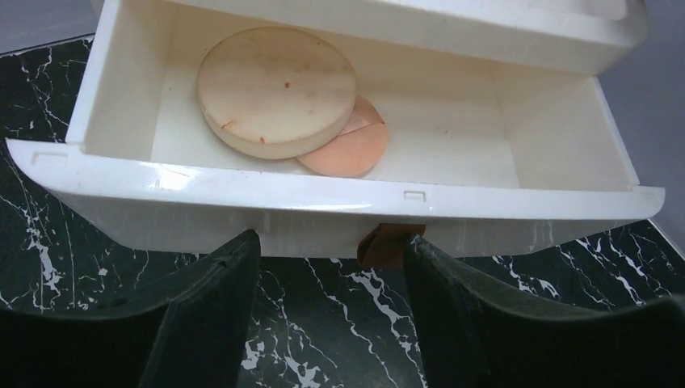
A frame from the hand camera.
The additional distance from the camera to point [418, 68], beyond point [230, 295], is 12.7cm.
The camera sees point [164, 145] at a depth of 18.0cm.
In the real scene, point [464, 128] and point [586, 138] are separated by 6.7cm, point to point.
In camera coordinates, point [464, 128] has a depth of 22.6cm.
The estimated depth of point [586, 138] from the camera is 18.5cm.
The distance from point [230, 295] to point [253, 353] is 22.3cm.
